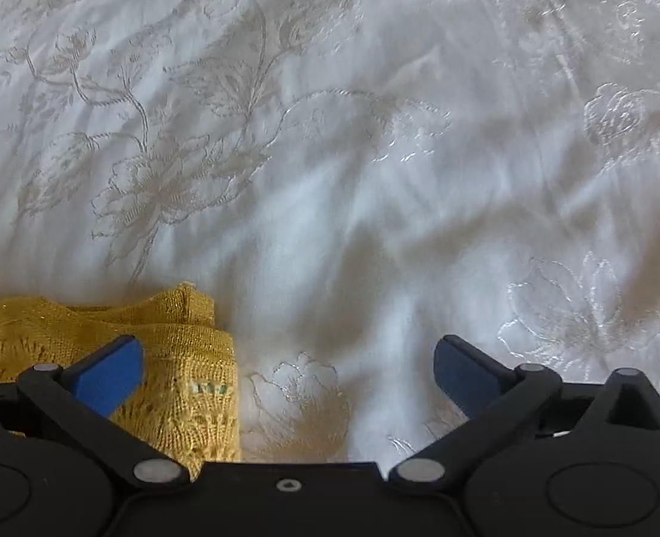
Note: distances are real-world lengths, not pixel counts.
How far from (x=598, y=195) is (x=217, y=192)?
18.3 cm

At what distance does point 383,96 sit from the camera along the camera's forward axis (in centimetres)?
21.0

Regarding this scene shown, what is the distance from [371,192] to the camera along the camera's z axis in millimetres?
191

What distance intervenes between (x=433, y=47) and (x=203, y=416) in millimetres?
214

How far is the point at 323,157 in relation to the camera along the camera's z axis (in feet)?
0.649

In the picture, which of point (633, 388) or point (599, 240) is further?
point (599, 240)

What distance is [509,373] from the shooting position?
0.318ft

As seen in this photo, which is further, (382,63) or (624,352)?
(382,63)

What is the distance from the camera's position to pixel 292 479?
0.059 metres

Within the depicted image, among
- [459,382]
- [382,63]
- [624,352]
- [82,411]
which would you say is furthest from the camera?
[382,63]

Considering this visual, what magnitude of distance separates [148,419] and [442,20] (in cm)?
25.2

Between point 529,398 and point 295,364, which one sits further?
point 295,364

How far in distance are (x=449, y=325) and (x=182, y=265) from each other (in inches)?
4.47

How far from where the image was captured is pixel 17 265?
19.3cm

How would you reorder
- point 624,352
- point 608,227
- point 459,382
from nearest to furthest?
1. point 459,382
2. point 624,352
3. point 608,227

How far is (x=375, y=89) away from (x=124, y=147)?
0.443 ft

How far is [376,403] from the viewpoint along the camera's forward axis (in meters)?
0.160

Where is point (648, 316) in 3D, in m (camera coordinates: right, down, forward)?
(0.144, 0.024, 0.162)

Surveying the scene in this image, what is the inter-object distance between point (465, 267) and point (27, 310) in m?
0.193

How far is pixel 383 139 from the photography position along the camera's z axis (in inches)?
7.85

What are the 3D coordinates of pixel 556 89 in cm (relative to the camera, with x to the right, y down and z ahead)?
(12.6, -9.5, 20.8)

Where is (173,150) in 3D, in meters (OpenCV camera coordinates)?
(-0.077, -0.059, 0.206)

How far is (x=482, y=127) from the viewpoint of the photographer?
0.666 ft
